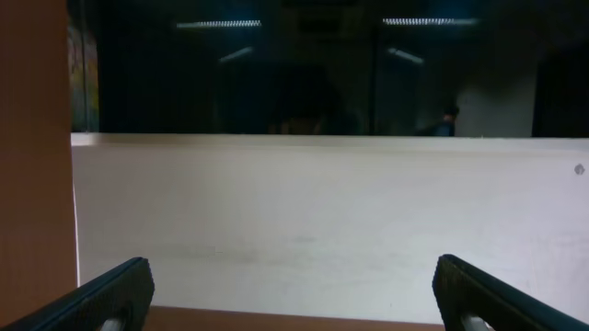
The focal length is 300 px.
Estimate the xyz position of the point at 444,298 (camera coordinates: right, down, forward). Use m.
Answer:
(0.044, 0.040, 0.089)

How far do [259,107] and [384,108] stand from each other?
27.3cm

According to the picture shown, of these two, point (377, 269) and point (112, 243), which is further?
point (112, 243)

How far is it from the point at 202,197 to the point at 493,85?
66.4 cm

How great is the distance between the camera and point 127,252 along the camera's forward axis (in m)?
0.671

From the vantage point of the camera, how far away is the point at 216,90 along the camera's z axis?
67.7 cm

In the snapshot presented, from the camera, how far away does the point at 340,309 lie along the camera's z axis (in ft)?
2.113

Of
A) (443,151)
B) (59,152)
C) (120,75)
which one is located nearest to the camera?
(443,151)

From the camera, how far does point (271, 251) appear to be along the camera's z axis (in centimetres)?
64.5

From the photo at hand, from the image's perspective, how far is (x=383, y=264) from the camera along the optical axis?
2.060 feet

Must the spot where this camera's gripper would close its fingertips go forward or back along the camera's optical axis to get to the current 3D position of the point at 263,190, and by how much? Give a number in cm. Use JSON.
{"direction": "forward", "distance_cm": 53.9}

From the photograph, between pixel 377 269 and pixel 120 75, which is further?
pixel 120 75

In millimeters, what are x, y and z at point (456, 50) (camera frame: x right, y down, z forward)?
(341, -246, 626)

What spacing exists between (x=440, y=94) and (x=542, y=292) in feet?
1.507

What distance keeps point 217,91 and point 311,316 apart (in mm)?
543

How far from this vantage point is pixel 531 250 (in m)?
0.601

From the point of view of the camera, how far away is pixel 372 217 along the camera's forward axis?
2.038 feet

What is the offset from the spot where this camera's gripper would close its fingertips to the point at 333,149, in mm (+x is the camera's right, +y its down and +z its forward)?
(79, -68, 520)

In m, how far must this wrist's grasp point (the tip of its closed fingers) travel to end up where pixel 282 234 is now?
0.557

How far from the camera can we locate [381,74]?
2.109ft

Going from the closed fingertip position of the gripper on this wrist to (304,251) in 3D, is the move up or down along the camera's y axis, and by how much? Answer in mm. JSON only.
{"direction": "down", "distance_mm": 149}

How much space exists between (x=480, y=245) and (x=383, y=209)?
0.698 ft

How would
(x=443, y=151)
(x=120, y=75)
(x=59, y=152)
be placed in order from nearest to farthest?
(x=443, y=151) < (x=59, y=152) < (x=120, y=75)

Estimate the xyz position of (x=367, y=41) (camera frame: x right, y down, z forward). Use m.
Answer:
(0.155, -0.268, 0.640)

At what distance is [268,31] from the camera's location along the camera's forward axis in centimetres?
65.8

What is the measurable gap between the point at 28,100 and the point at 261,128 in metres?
0.455
